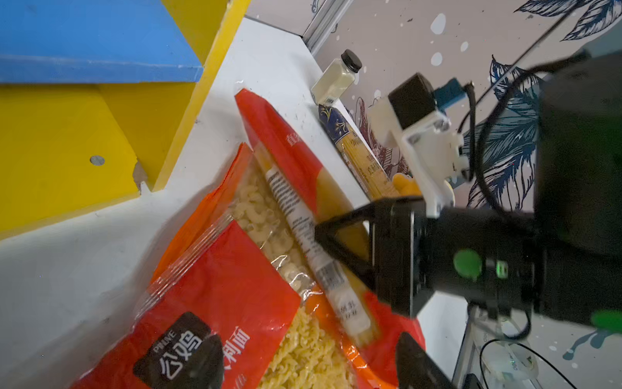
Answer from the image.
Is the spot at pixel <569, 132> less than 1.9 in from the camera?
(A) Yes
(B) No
B
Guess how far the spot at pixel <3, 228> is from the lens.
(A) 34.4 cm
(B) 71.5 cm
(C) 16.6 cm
C
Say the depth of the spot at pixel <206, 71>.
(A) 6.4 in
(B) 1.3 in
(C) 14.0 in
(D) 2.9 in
A
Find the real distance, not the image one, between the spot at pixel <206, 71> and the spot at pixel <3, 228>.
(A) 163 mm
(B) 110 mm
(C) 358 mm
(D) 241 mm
A
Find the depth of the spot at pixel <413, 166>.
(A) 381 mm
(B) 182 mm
B
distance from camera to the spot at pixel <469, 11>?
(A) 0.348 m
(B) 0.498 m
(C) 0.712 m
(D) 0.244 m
B
